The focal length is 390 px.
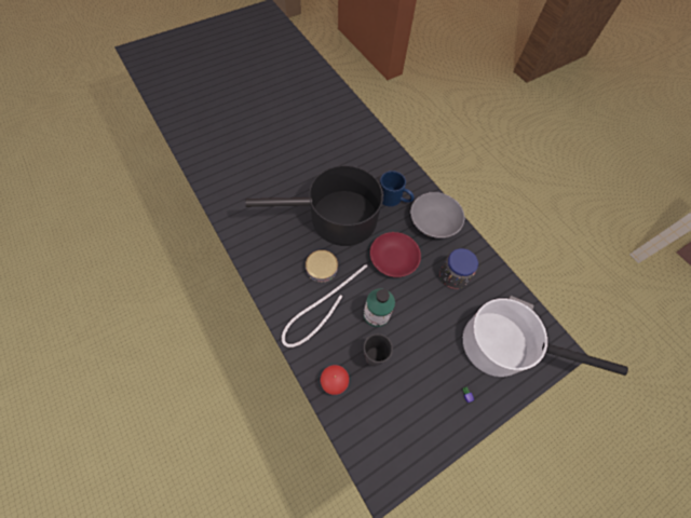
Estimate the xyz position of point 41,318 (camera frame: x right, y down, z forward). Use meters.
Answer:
(-1.294, 0.255, 1.658)

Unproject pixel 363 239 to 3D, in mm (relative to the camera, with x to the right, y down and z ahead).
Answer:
(51, -57, 1104)

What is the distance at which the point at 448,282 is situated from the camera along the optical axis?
3.402ft

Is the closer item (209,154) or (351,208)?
(351,208)

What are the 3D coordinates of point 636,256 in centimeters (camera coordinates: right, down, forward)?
(140.5, -1.3, 188.0)

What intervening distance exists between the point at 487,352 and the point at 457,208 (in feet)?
1.37

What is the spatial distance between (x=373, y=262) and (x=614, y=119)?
218.7cm

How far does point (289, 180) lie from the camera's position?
120.9cm

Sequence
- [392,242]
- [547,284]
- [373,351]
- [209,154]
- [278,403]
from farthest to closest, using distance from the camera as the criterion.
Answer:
1. [547,284]
2. [278,403]
3. [209,154]
4. [392,242]
5. [373,351]

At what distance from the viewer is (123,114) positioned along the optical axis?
221.2cm

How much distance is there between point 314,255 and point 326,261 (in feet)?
0.12

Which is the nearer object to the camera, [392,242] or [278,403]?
[392,242]

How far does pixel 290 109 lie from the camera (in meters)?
1.35

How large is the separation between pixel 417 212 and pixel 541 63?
187.4cm

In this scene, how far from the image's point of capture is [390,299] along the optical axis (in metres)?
0.92

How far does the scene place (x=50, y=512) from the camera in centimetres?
134.9

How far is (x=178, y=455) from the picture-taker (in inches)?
56.78

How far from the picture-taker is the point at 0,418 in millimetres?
1478

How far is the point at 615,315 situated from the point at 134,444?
81.97 inches

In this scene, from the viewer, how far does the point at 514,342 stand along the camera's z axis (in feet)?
3.27

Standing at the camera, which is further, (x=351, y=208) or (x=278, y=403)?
(x=278, y=403)

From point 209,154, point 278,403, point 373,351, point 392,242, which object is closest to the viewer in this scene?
point 373,351

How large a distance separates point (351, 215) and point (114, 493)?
1294 mm
